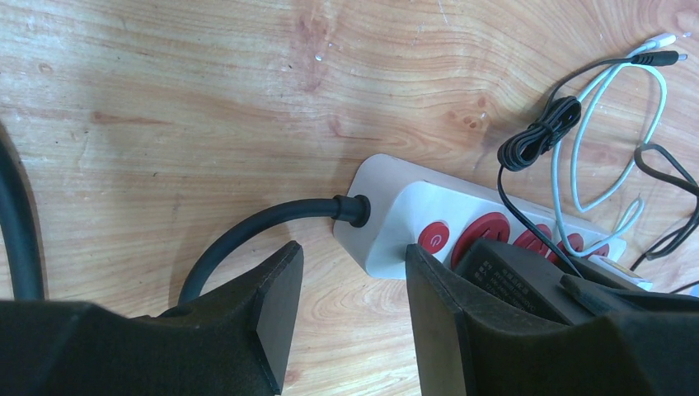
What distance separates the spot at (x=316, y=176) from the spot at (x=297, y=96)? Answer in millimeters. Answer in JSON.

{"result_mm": 34}

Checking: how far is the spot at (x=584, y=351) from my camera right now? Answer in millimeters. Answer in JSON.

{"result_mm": 38}

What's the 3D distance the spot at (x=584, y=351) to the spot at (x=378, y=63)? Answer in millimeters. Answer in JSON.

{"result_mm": 121}

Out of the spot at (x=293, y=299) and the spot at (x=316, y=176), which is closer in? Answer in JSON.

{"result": "spot at (x=293, y=299)"}

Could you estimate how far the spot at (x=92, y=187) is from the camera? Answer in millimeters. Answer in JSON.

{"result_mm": 109}

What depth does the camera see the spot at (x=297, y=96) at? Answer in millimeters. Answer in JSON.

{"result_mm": 127}

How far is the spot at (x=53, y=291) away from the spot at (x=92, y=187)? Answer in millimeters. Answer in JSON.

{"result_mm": 40}

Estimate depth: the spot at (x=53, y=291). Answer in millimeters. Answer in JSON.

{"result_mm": 117}

